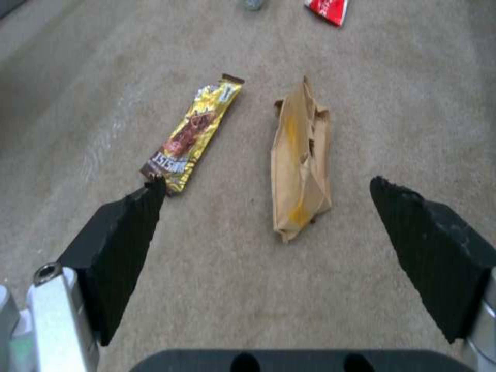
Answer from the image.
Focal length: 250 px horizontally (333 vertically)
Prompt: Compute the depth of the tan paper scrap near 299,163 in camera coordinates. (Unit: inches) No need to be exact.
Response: Roughly 12 in from the viewpoint.

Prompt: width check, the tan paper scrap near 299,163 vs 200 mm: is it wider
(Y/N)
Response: N

